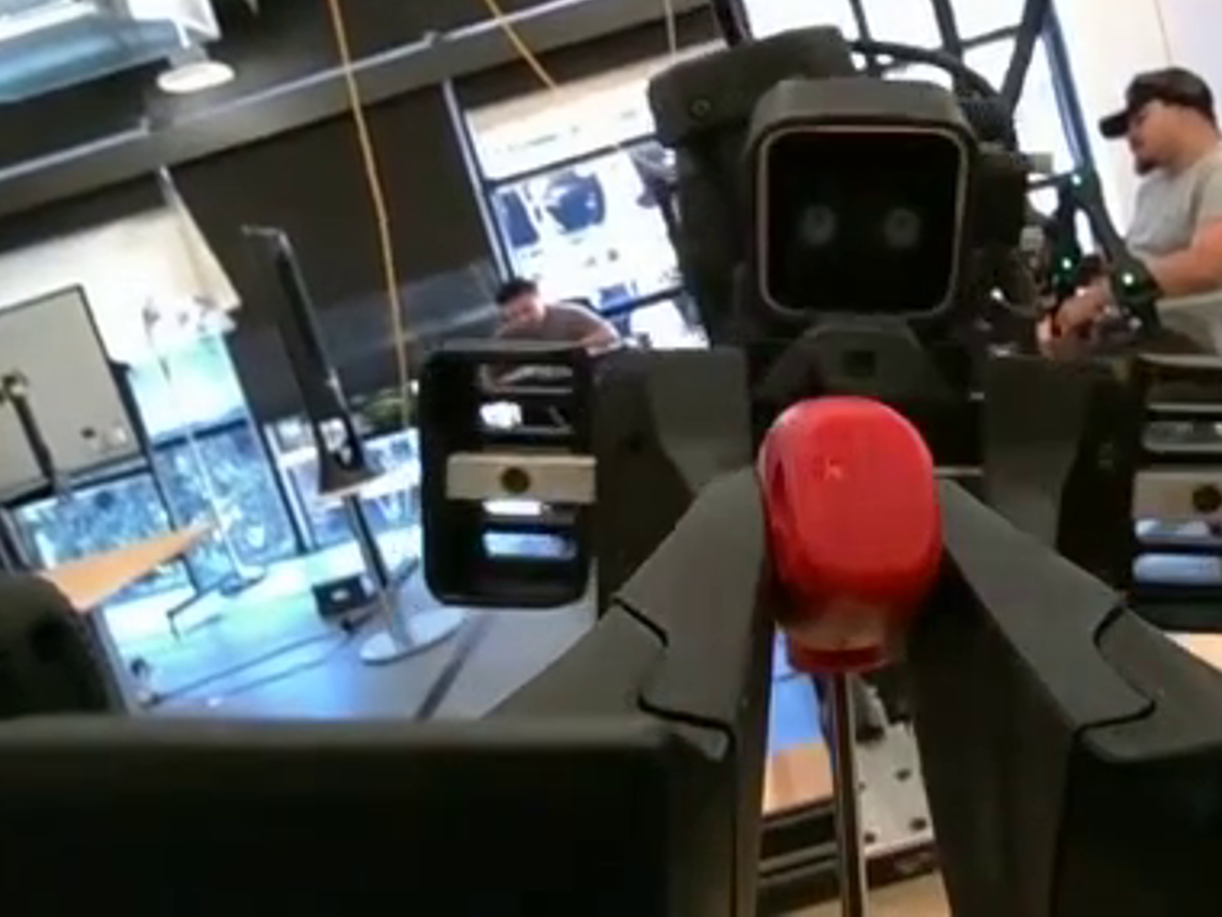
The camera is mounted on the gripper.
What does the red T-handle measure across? 1.5 centimeters
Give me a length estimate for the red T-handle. 2.4 centimeters
